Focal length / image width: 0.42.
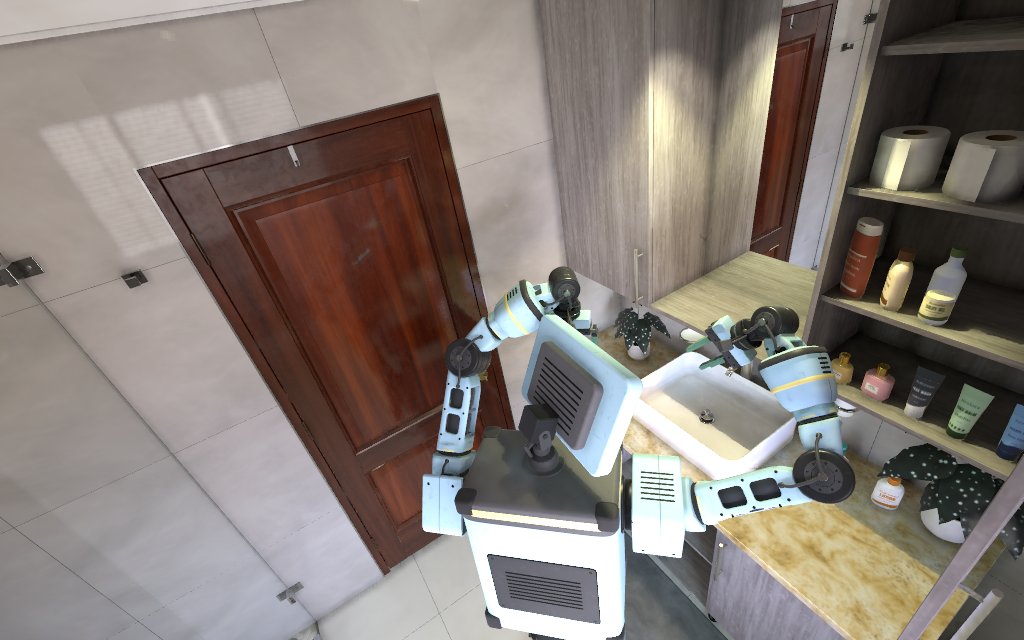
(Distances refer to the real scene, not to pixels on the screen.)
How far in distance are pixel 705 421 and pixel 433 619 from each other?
5.017ft

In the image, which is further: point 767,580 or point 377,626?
point 377,626

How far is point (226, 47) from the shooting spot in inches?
46.35

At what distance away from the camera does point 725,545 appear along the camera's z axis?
149.1 cm

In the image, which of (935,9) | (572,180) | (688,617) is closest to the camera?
(935,9)

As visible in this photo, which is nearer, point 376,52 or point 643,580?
point 376,52

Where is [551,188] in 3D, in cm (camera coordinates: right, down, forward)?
(16.5, -55.0, 188.9)

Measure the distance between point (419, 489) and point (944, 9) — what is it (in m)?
2.351

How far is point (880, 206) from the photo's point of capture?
3.706 feet

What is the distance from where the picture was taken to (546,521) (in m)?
0.914

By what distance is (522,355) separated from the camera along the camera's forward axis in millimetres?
2188

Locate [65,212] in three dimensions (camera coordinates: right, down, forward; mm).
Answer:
(-1128, -272, 1142)

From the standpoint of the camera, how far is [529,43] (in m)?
1.595

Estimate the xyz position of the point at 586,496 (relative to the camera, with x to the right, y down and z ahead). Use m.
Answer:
(0.153, 0.361, 0.925)

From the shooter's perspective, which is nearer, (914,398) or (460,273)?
(914,398)

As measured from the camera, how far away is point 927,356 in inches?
49.75

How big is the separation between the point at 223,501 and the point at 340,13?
169.5 centimetres

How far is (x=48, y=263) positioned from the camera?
116.3cm

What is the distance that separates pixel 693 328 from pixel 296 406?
1.466m

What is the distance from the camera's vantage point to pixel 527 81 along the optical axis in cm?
164.7

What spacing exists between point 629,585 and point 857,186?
6.115 feet

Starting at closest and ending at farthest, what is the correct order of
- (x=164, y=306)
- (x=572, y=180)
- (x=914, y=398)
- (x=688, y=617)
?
1. (x=914, y=398)
2. (x=164, y=306)
3. (x=572, y=180)
4. (x=688, y=617)

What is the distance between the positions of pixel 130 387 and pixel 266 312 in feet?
1.419
